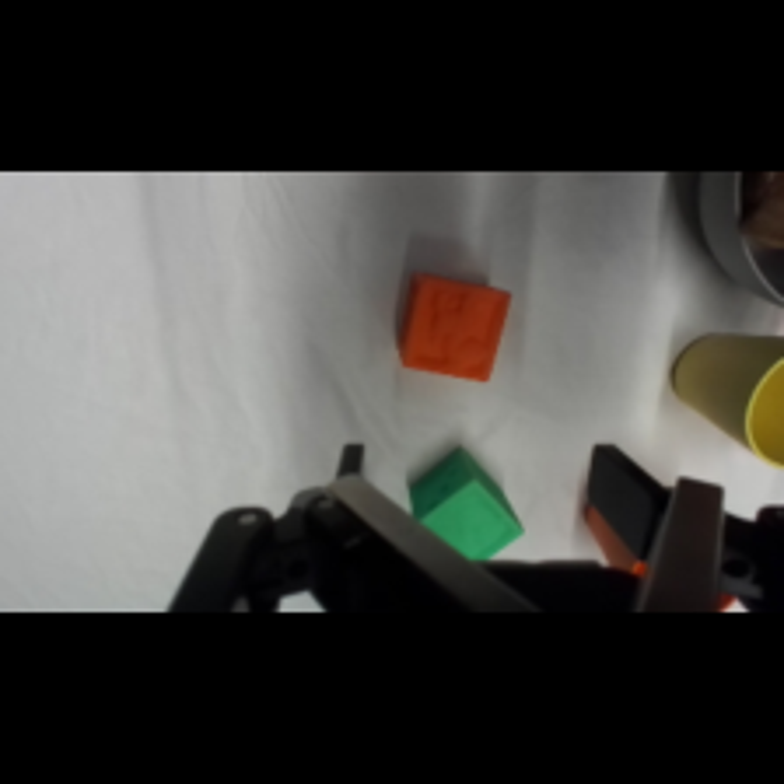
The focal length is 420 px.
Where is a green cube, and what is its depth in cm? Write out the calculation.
Location: (460, 502)
Edge pixels: (431, 473), (498, 549)
Apparent size = √((498 − 431)² + (549 − 473)²) = 101 px
Real size ≈ 7.1 cm
Distance from the camera = focal length × real size / apparent size = 420 × 7.1 / 101 = 29.5 cm
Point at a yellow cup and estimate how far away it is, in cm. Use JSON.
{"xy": [736, 383], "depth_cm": 25.8}
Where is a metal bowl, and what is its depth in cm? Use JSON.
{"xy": [715, 190], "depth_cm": 24.9}
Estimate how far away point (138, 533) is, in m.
0.341
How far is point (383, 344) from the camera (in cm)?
30.7
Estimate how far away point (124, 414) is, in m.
0.313
